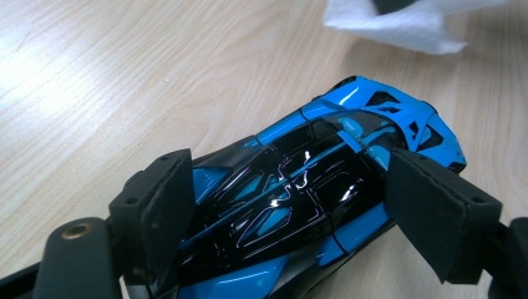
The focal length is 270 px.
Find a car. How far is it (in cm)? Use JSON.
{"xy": [290, 213], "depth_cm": 8.3}
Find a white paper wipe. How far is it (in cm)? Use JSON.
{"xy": [410, 28], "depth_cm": 13.0}
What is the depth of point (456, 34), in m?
0.196
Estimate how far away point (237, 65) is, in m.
0.183
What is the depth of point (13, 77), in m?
0.181
